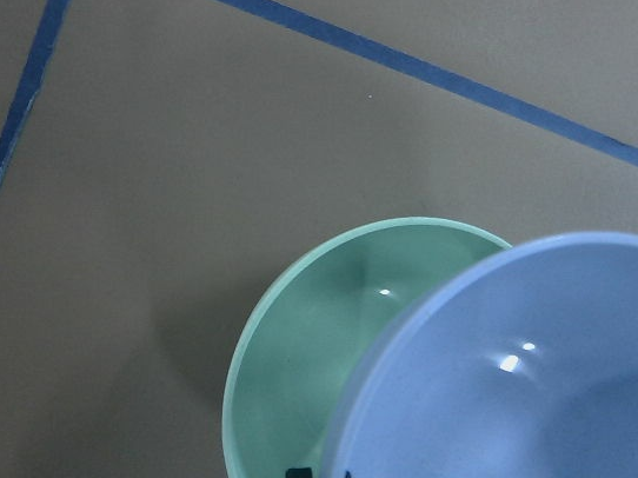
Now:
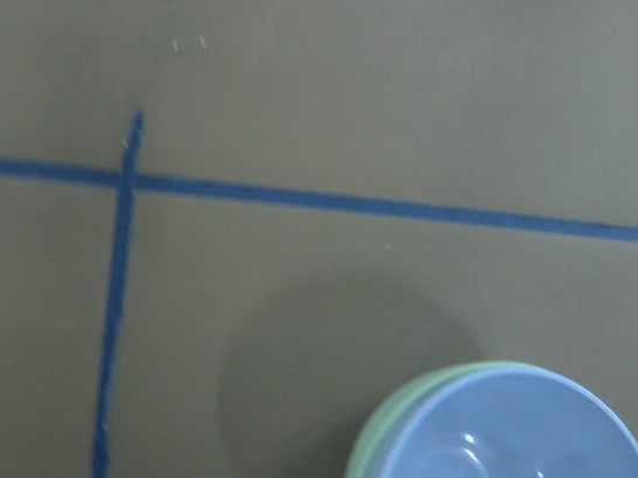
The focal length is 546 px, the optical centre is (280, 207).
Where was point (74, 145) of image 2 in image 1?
out of view
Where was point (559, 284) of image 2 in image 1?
[551, 192]
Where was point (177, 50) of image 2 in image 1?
out of view
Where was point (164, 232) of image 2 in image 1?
[110, 8]
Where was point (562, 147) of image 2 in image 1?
[597, 40]
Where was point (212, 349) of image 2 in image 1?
[138, 159]
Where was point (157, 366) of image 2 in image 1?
[68, 162]
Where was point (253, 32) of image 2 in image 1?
out of view
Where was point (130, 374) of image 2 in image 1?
[33, 163]
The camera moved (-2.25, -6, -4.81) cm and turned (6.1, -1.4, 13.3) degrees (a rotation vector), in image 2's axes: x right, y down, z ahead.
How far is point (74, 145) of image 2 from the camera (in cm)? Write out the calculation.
Match in image 1: out of view, so can't triangulate
Depth by eye ~ 31.1 cm
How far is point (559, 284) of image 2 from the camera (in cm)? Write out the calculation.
Match in image 1: (551, 192)
Lens distortion: small
Corrected for the turn = (551, 192) rotated by (-6.1, 1.4, -13.3) degrees = (563, 186)
Shift in y = 186 - 284 = -98 px
Pixels from centre = 186 - 207 = -21 px
Depth = (focal length * move down - pixels from centre * move ahead) / shift = (546 * (-6) - (-21) * (-4.81)) / (-98) = (-3276 - 101.01) / (-98) = -3377.01 / (-98) = 34.5 cm
